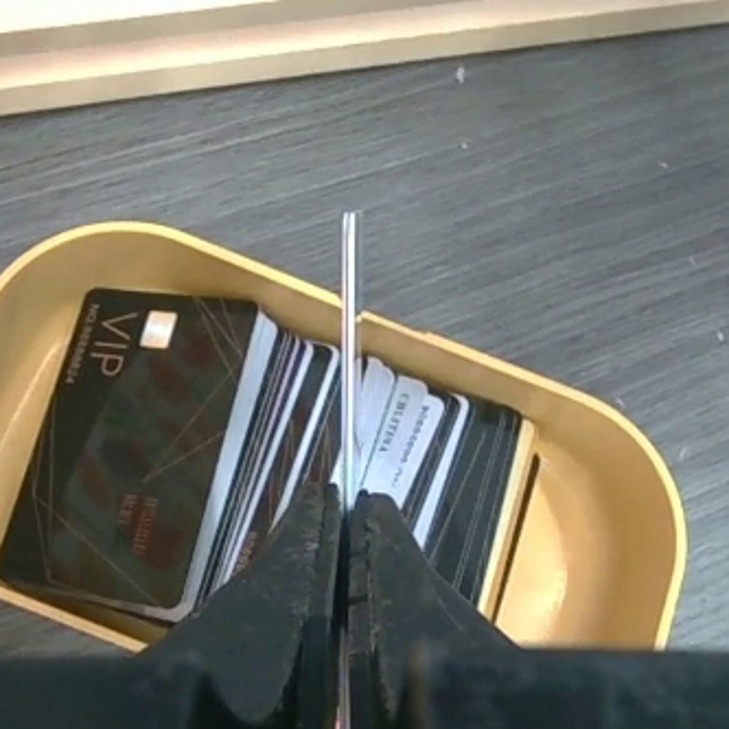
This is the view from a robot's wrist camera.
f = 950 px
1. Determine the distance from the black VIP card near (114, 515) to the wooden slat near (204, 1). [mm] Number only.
147
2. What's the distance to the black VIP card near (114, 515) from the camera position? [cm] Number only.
24.3
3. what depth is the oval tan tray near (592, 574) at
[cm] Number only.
27.2
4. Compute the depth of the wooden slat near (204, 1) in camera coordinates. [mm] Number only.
269
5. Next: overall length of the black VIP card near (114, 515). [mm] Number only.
85
